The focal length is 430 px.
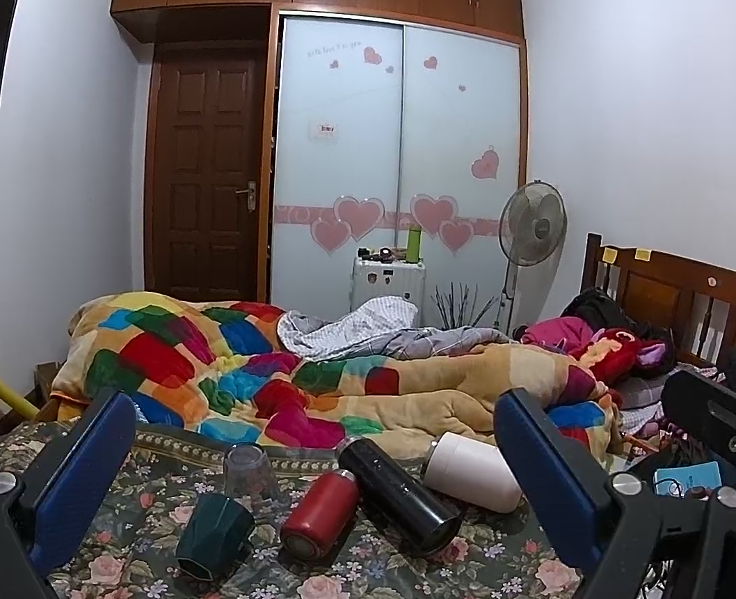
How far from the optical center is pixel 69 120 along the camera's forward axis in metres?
1.60

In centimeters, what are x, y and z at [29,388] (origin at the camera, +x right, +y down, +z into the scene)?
(-144.8, 42.2, 140.6)

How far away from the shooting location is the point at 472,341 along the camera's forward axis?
1.10 m

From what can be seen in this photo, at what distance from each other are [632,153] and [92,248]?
277.7 centimetres

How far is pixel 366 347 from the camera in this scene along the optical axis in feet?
3.68

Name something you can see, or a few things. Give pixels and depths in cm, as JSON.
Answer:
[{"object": "black bottle", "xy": [398, 494], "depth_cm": 47.4}, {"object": "white bottle", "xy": [474, 471], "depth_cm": 50.5}, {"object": "red bottle", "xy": [319, 513], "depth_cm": 43.3}]

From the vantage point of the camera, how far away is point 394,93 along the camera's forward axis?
221.0cm

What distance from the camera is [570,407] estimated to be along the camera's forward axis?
914 mm

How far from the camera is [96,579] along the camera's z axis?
1.076 ft

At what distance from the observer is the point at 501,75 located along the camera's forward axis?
226.7 cm

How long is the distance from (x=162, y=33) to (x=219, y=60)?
0.46 meters

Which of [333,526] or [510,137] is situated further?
[510,137]

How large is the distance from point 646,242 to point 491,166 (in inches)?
46.36

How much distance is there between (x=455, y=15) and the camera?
2116mm

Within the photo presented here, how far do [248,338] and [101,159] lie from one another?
5.765 feet

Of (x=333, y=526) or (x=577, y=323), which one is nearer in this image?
(x=333, y=526)

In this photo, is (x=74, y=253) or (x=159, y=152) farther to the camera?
(x=159, y=152)

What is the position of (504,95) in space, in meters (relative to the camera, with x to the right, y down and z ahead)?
(0.858, -1.206, 2.300)
